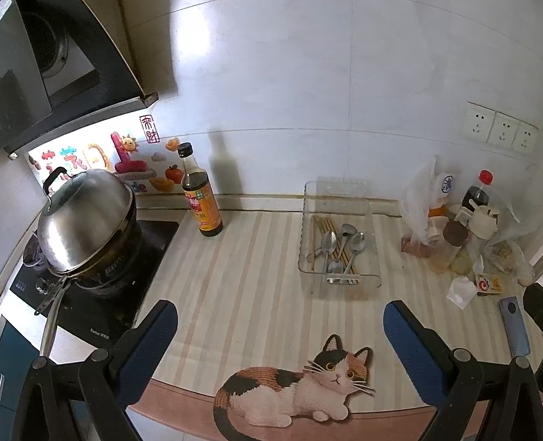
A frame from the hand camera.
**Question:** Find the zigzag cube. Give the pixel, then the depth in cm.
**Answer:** no zigzag cube in this image

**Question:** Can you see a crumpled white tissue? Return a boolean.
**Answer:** true

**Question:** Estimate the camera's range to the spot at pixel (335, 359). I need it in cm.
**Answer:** 37.5 cm

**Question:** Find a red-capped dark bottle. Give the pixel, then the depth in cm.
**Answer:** (479, 192), 39.3 cm

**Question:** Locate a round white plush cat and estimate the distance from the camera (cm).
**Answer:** can't see any round white plush cat

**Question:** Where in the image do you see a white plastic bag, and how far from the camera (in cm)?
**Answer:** (426, 197), 45.2 cm

